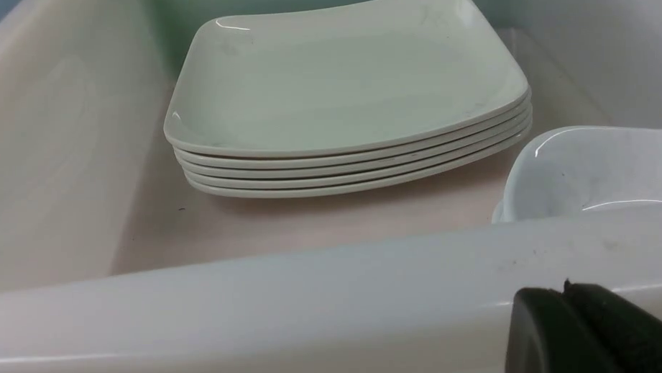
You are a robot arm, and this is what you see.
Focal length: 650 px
Depth of pixel (244, 7) from the viewer?
Options: 1628 millimetres | 584 millimetres | 822 millimetres | 1157 millimetres
Answer: 584 millimetres
Taking 260 millimetres as the threshold, is the plates seen at (343, 81) beyond it from the camera?
Options: Yes | No
Answer: Yes
The dish seen at (630, 170) to the plates seen at (343, 81), how far?
Options: 231 millimetres | 857 millimetres | 1651 millimetres | 444 millimetres
Answer: 231 millimetres
Quick one: depth of the dish seen at (630, 170)?
Options: 311 millimetres | 672 millimetres | 1455 millimetres | 3147 millimetres
Answer: 311 millimetres
How far from the camera would you say pixel (568, 277) is?
Options: 254 millimetres | 139 millimetres | 77 millimetres
Answer: 139 millimetres
Find which of pixel (42, 121) and pixel (559, 124) lies farther from the camera.
Options: pixel (559, 124) | pixel (42, 121)
Answer: pixel (559, 124)
Of pixel (398, 35) and pixel (375, 192), which is a longer way from the camera?
Options: pixel (398, 35) | pixel (375, 192)
Answer: pixel (398, 35)
Please report the distance between the lens and pixel (203, 88).
Options: 484 millimetres | 258 millimetres
Answer: 484 millimetres
